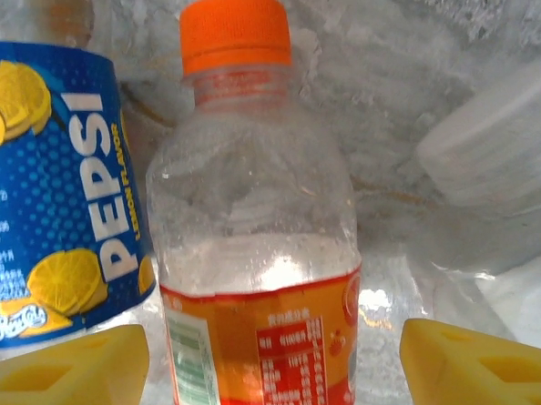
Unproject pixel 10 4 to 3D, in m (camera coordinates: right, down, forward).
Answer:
(-0.100, -0.076, 0.135)

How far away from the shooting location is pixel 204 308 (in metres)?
0.077

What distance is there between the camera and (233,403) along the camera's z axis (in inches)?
2.99

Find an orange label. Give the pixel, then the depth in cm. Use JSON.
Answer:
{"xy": [238, 345], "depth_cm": 7.5}

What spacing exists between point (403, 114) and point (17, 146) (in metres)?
0.114

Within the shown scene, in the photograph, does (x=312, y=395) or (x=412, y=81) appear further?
(x=412, y=81)

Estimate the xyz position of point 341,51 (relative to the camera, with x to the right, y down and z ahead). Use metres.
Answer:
(0.024, -0.051, 0.120)

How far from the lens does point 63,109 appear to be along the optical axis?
0.094m

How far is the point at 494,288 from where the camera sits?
0.127 metres

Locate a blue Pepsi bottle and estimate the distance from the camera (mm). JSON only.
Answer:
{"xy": [51, 212], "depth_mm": 92}

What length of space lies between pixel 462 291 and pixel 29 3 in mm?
195

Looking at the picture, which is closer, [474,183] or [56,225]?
[56,225]

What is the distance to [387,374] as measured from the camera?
141mm

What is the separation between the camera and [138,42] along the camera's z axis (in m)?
0.131

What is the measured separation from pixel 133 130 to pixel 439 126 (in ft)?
0.367

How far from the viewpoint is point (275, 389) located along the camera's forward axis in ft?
0.244

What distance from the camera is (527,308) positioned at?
12.7 cm

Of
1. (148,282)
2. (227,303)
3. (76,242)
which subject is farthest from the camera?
(148,282)

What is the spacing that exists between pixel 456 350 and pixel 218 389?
0.051 m
